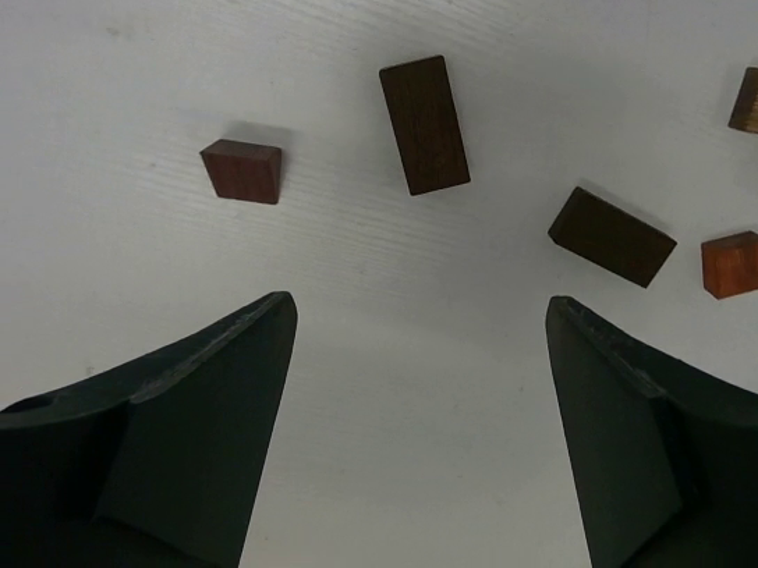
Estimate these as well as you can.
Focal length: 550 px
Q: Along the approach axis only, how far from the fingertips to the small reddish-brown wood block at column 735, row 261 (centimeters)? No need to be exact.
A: ~9 centimeters
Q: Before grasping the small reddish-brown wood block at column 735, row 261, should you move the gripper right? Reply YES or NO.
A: YES
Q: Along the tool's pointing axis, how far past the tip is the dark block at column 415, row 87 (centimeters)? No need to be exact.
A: ~12 centimeters
